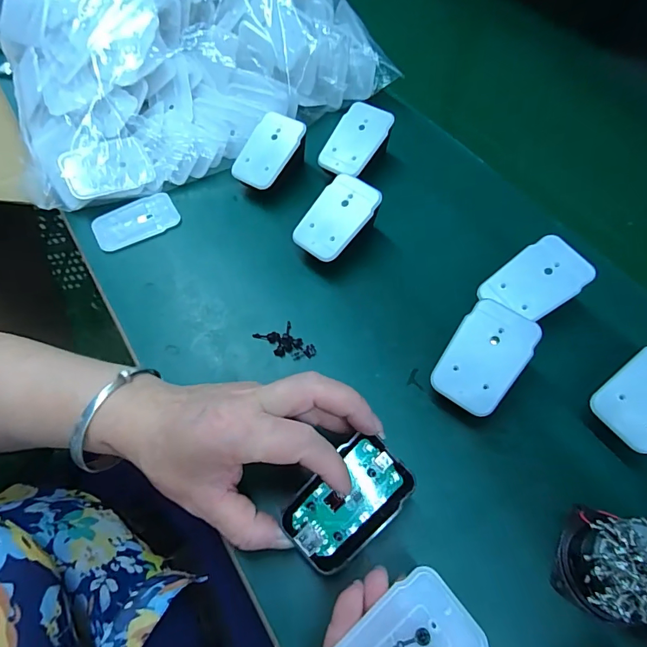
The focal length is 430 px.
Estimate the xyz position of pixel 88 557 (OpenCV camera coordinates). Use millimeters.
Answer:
(-144, 143, 261)

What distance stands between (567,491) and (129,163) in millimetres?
420

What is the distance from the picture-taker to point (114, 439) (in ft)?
0.77

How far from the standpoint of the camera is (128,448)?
0.23 metres

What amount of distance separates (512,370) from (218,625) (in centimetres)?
24.8

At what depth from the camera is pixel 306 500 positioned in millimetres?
232

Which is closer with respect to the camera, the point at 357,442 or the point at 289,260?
the point at 357,442

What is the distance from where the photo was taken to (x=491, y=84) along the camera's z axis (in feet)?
2.54

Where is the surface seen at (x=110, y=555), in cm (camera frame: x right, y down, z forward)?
(-13.4, 14.5, 26.8)

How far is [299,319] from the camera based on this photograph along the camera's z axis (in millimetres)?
326

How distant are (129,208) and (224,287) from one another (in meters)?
0.12

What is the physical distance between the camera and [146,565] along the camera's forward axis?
0.898ft

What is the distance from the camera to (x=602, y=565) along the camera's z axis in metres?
0.21

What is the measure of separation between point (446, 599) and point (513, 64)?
2.795 ft

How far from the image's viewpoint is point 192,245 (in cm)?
36.9

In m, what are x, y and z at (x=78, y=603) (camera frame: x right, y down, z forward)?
(-0.138, 0.157, 0.240)

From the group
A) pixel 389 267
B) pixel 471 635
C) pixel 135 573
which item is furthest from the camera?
pixel 389 267

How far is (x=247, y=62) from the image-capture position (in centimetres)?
40.5

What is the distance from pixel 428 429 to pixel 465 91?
76.1 centimetres

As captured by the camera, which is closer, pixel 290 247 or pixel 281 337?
pixel 281 337

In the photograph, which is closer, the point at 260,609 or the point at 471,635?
the point at 471,635

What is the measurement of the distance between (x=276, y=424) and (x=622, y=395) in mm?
211

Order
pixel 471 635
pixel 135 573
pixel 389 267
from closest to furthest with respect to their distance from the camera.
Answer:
1. pixel 471 635
2. pixel 135 573
3. pixel 389 267
